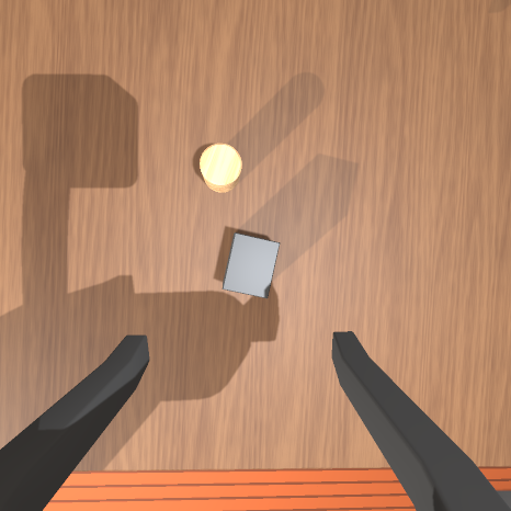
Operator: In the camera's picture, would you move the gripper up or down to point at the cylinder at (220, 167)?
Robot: Up.
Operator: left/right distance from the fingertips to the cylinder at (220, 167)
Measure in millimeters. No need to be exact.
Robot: Left: 19 millimeters.
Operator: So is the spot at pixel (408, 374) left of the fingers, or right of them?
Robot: Right.
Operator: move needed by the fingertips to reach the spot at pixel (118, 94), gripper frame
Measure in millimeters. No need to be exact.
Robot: Left: 100 millimeters, up: 109 millimeters, forward: 179 millimeters.
